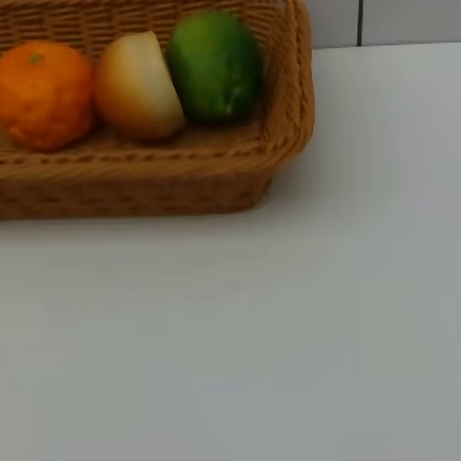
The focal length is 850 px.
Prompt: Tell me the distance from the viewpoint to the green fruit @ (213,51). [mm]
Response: I'd say 524 mm.

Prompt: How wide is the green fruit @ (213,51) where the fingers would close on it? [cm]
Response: It's about 5.9 cm across.

